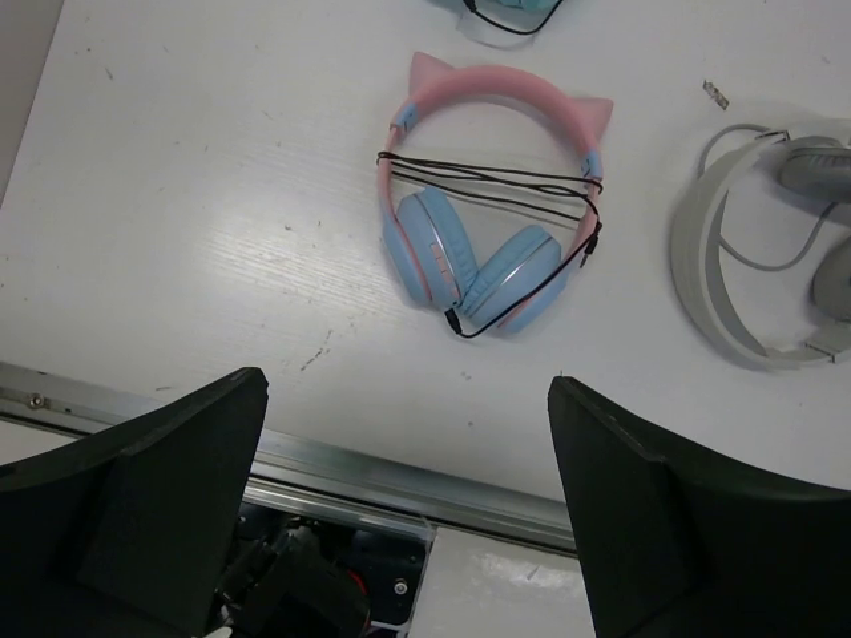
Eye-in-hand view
Which side of the frame should the arm head for if it wants to touch the headband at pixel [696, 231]: left or right?
A) right
B) left
A)

If the headphones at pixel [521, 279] rolls and bumps the headband, does the headband get pushed right or left as the camera sees it?
A) left
B) right
B)

Would a sideways shift to the camera's right take the gripper toward or away from the headphones?
A) away from
B) toward
B)

